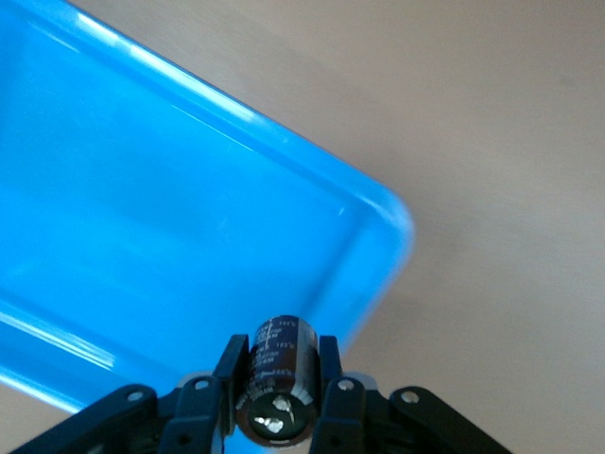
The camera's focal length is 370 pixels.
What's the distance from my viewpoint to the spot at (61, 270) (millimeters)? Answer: 274 millimeters
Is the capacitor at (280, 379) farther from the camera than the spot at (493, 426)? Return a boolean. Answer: false
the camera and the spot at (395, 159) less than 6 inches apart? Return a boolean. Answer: false
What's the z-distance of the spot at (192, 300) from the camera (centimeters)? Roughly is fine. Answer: 28 centimeters
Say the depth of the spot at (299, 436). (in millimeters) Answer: 132 millimeters
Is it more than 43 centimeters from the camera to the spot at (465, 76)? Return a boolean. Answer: false
